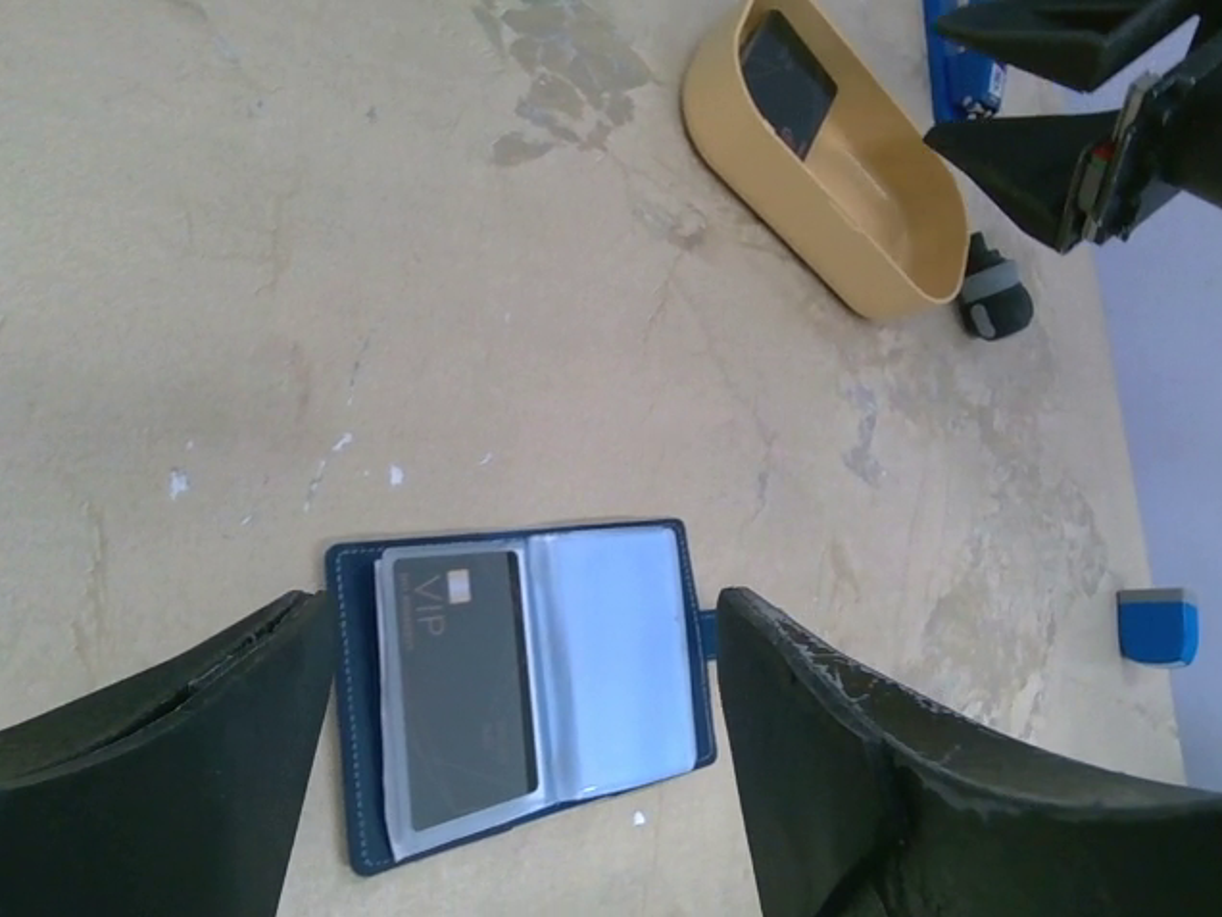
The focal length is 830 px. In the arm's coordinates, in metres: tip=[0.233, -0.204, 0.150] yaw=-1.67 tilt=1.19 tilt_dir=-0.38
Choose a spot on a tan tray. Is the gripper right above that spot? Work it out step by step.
Tan tray: at (855, 225)
Spot straight below the gripper: (287, 644)
Offset right in the picture ≈ 0.240 m
Offset up in the picture ≈ 0.207 m
Picture right, in the arm's axes = (cos(yaw), sin(yaw)) = (cos(-1.67), sin(-1.67)) = (-0.099, -0.995)
Picture up, in the arm's axes = (-sin(yaw), cos(yaw)) = (0.995, -0.099)
Move = offset right × picture right + offset up × picture up = 0.240 × (-0.099, -0.995) + 0.207 × (0.995, -0.099) = (0.182, -0.259) m
New position = tip + move = (0.233, -0.204) + (0.182, -0.259) = (0.415, -0.463) m
Distance to move = √(0.182² + (-0.259)²) = 0.317 m
Lined up (within 0.02 m)? 0.317 ≥ 0.02, so no
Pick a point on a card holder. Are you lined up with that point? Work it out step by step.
Card holder: at (617, 643)
Spot straight below the gripper: (287, 644)
Offset right in the picture ≈ 0.122 m
Offset up in the picture ≈ 0.005 m
Picture right, in the arm's axes = (cos(yaw), sin(yaw)) = (cos(-1.67), sin(-1.67)) = (-0.099, -0.995)
Picture up, in the arm's axes = (-sin(yaw), cos(yaw)) = (0.995, -0.099)
Move = offset right × picture right + offset up × picture up = 0.122 × (-0.099, -0.995) + 0.005 × (0.995, -0.099) = (-0.007, -0.122) m
New position = tip + move = (0.233, -0.204) + (-0.007, -0.122) = (0.226, -0.326) m
Distance to move = √((-0.007)² + (-0.122)²) = 0.122 m
Lined up (within 0.02 m)? 0.122 ≥ 0.02, so no
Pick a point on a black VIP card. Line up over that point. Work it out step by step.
Black VIP card: at (460, 610)
Spot straight below the gripper: (287, 644)
Offset right in the picture ≈ 0.054 m
Offset up in the picture ≈ 0.013 m
Picture right, in the arm's axes = (cos(yaw), sin(yaw)) = (cos(-1.67), sin(-1.67)) = (-0.099, -0.995)
Picture up, in the arm's axes = (-sin(yaw), cos(yaw)) = (0.995, -0.099)
Move = offset right × picture right + offset up × picture up = 0.054 × (-0.099, -0.995) + 0.013 × (0.995, -0.099) = (0.008, -0.055) m
New position = tip + move = (0.233, -0.204) + (0.008, -0.055) = (0.241, -0.259) m
Distance to move = √(0.008² + (-0.055)²) = 0.056 m
Lined up before the move (within 0.02 m)? 0.056 ≥ 0.02, so no
